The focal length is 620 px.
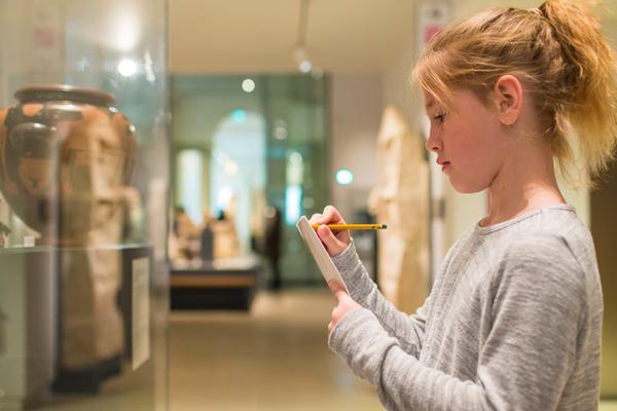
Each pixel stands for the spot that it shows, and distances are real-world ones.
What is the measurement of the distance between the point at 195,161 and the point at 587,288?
10265mm

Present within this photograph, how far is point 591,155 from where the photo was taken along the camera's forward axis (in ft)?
3.30

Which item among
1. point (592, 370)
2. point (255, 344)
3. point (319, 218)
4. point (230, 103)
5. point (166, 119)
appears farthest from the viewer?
point (230, 103)

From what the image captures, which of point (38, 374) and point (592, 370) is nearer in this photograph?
point (592, 370)

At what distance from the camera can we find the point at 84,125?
7.23 feet

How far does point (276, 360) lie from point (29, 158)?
333 centimetres

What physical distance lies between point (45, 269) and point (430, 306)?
7.35 feet

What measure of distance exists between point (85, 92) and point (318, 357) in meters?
3.36

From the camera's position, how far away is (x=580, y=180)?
110 centimetres

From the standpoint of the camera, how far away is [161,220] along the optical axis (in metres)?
2.53

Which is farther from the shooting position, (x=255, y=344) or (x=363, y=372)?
(x=255, y=344)

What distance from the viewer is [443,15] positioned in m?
3.71

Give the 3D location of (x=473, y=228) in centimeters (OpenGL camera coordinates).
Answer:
(28, -4, -107)

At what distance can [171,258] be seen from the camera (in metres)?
7.79

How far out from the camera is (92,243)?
314cm

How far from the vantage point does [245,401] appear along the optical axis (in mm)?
3703

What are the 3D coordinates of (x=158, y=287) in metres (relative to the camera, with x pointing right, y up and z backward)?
(-0.58, -0.32, -2.44)

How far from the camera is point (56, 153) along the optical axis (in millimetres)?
2217

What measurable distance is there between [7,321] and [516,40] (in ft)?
5.78

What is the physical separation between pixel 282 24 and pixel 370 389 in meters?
3.24

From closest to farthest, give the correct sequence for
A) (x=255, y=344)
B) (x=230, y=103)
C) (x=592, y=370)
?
(x=592, y=370)
(x=255, y=344)
(x=230, y=103)

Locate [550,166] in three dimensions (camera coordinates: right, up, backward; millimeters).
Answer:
(369, 59, -952)
